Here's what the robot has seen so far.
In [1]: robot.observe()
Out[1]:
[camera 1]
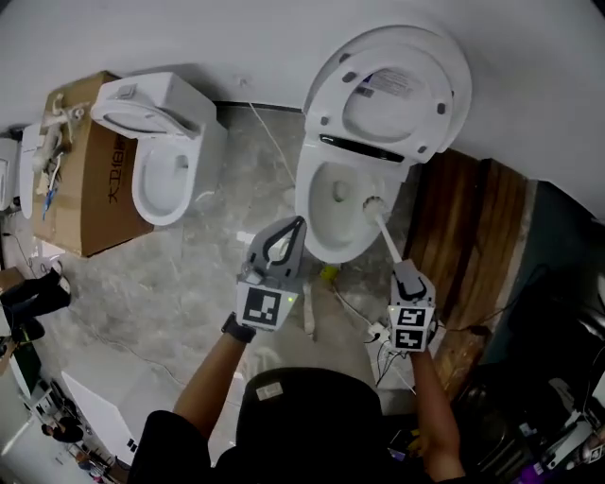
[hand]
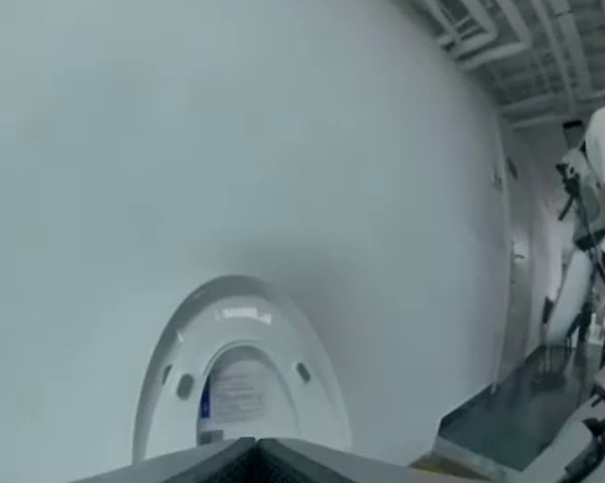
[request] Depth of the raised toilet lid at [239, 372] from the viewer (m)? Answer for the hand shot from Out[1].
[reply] About 0.441 meters.
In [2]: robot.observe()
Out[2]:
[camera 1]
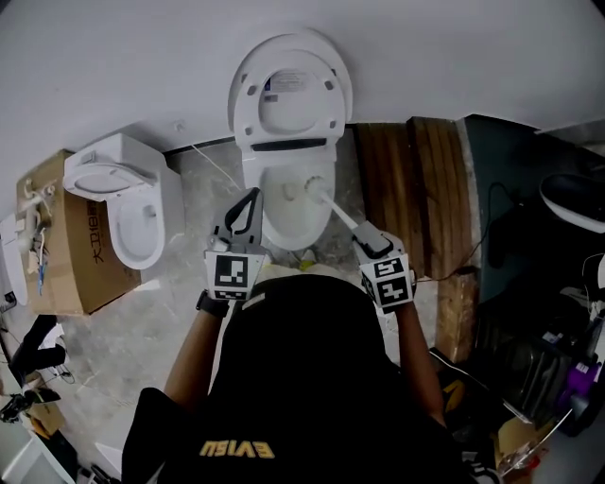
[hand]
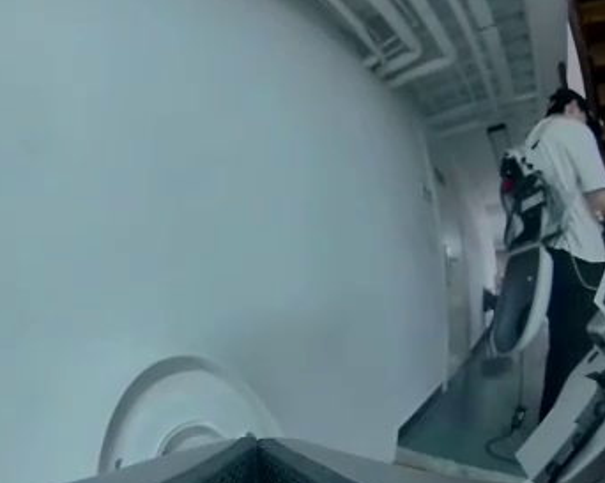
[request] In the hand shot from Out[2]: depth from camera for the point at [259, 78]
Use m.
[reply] About 0.860 meters.
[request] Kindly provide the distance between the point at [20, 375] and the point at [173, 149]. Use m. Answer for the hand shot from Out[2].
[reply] About 0.556 meters.
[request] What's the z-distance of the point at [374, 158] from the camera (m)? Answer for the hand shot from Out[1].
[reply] About 0.880 meters.
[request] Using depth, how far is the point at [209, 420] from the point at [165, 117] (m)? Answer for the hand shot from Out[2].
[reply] About 0.670 meters.
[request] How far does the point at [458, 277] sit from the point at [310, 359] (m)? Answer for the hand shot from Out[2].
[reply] About 1.906 meters.
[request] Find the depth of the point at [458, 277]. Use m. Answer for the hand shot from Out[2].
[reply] About 2.146 meters.
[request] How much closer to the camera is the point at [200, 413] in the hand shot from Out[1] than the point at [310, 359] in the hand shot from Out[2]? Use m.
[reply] 0.368 meters.
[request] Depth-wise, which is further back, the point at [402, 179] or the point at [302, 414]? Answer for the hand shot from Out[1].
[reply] The point at [402, 179].
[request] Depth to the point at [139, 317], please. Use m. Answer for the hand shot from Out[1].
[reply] About 0.410 meters.
